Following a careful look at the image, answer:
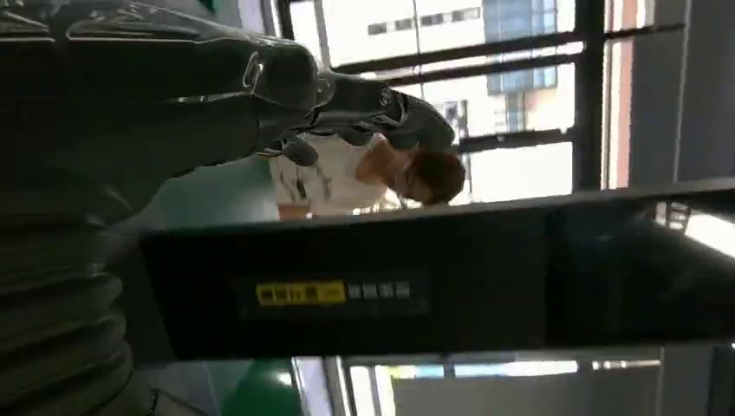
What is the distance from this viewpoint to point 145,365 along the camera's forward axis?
0.371 m

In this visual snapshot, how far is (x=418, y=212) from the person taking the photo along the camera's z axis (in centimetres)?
34.1
